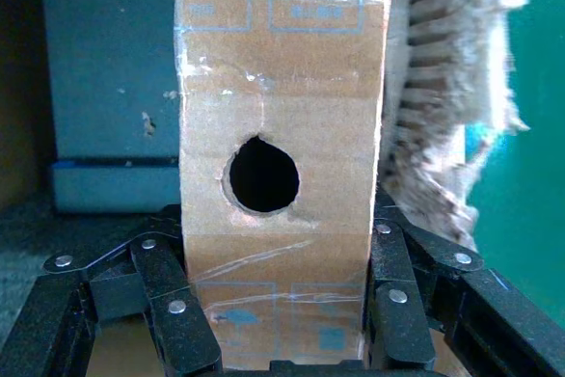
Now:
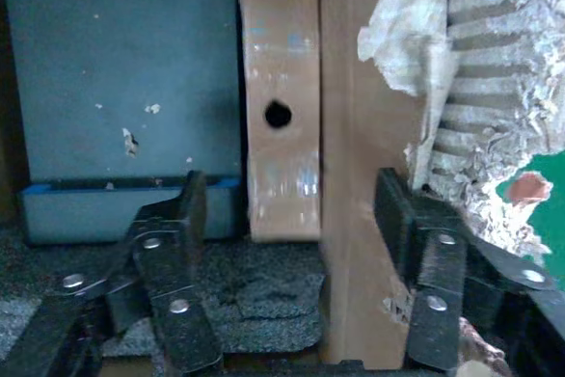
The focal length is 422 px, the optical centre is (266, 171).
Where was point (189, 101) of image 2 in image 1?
hidden
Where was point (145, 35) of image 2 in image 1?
[164, 28]
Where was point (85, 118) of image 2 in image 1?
[109, 101]
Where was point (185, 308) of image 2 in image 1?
on the gripper
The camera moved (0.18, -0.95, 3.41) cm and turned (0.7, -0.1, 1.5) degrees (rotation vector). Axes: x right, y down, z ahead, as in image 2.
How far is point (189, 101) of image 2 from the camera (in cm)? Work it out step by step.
Same point in image 1: hidden, so can't triangulate
Depth by eye ≈ 26.7 cm
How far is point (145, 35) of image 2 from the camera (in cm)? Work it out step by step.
Same point in image 1: (164, 28)
Lens distortion: small
With the camera's turn undone = (164, 28) rotated by (-0.7, 0.1, -1.5) degrees = (162, 36)
Disparity in x = 162 - 145 = 17 px
Pixels from centre = 162 - 266 = -104 px
Depth = (focal length · move right - pixels from centre · move ahead) / disparity = (422 · 0.18 - (-104) · 3.41) / 17 = (75.96 - (-354.64)) / 17 = 430.6 / 17 = 25.3 cm
